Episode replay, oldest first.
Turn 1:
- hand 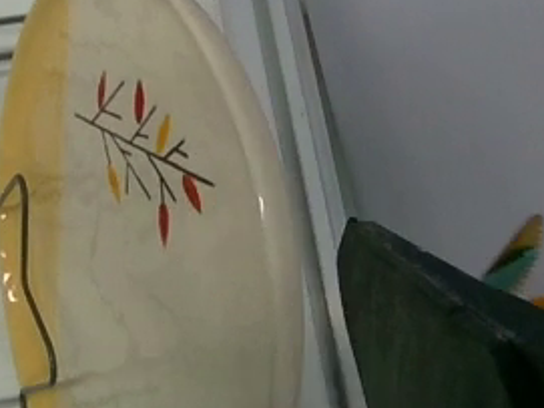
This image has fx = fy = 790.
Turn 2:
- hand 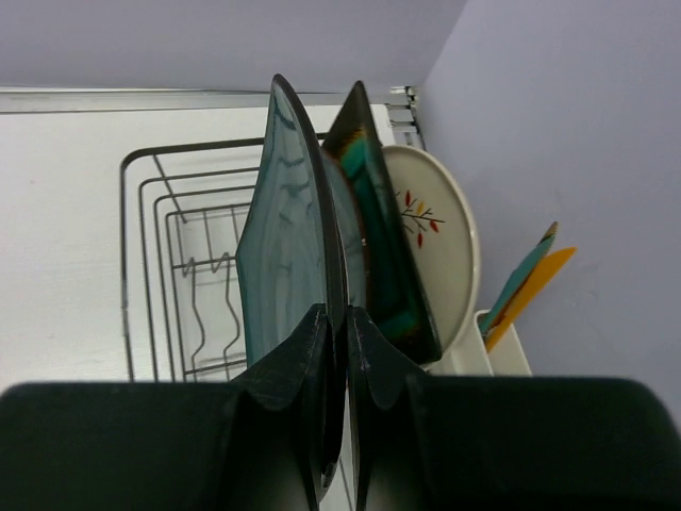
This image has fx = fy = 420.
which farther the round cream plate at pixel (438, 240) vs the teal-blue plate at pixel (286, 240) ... The round cream plate.
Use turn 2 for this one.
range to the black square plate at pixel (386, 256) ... 300mm.
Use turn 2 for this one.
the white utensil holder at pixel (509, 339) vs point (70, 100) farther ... Point (70, 100).
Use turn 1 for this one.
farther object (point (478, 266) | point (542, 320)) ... Point (478, 266).
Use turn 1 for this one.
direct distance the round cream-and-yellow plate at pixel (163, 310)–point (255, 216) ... 57mm.
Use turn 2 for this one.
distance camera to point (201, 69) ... 527mm.
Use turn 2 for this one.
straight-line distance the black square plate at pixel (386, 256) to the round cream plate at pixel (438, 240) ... 61mm.
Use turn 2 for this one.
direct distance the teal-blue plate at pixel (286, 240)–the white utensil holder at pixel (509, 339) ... 258mm.
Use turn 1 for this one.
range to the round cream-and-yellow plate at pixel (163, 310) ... 244mm.
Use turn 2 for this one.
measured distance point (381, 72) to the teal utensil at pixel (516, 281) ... 383mm.
